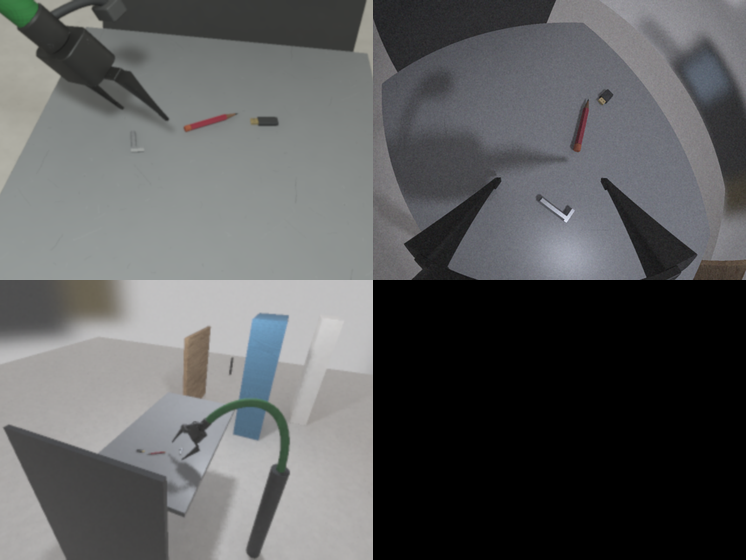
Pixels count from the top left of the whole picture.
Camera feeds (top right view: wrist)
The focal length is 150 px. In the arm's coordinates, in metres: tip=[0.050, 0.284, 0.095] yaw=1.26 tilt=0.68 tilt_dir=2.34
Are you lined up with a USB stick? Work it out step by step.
USB stick: at (605, 97)
Spot straight below the gripper: (542, 182)
Offset right in the picture ≈ 0.115 m
Offset up in the picture ≈ 0.156 m
Picture right, in the arm's axes = (cos(yaw), sin(yaw)) = (cos(1.26), sin(1.26)) = (0.306, 0.952)
Picture up, in the arm's axes = (-sin(yaw), cos(yaw)) = (-0.952, 0.306)
Move = offset right × picture right + offset up × picture up = 0.115 × (0.306, 0.952) + 0.156 × (-0.952, 0.306) = (-0.113, 0.157) m
New position = tip + move = (0.050, 0.284) + (-0.113, 0.157) = (-0.063, 0.441) m
Length of the move = √((-0.113)² + 0.157²) = 0.193 m
Lined up (within 0.02 m)? 0.193 ≥ 0.02, so no
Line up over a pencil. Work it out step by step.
Pencil: at (581, 128)
Spot straight below the gripper: (542, 182)
Offset right in the picture ≈ 0.055 m
Offset up in the picture ≈ 0.078 m
Picture right, in the arm's axes = (cos(yaw), sin(yaw)) = (cos(1.26), sin(1.26)) = (0.306, 0.952)
Picture up, in the arm's axes = (-sin(yaw), cos(yaw)) = (-0.952, 0.306)
Move = offset right × picture right + offset up × picture up = 0.055 × (0.306, 0.952) + 0.078 × (-0.952, 0.306) = (-0.057, 0.076) m
New position = tip + move = (0.050, 0.284) + (-0.057, 0.076) = (-0.007, 0.360) m
Length of the move = √((-0.057)² + 0.076²) = 0.095 m
Lined up before the move (within 0.02 m)? 0.095 ≥ 0.02, so no
